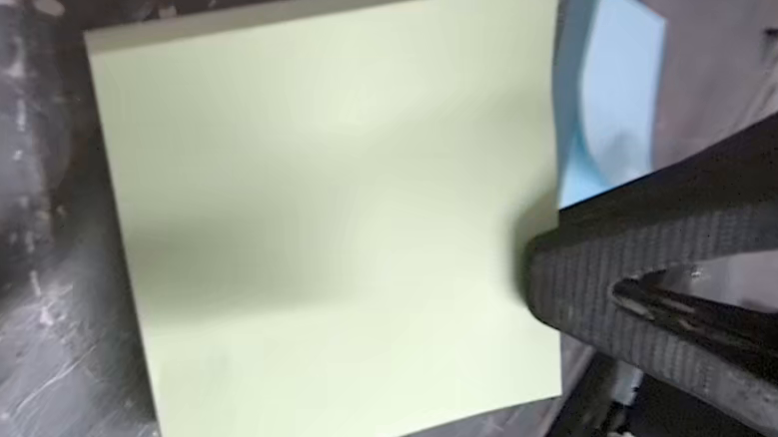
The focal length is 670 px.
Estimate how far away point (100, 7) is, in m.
0.10
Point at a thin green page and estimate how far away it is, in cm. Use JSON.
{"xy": [332, 134], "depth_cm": 10.0}
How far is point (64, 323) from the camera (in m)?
0.11
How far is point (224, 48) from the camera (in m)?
0.09
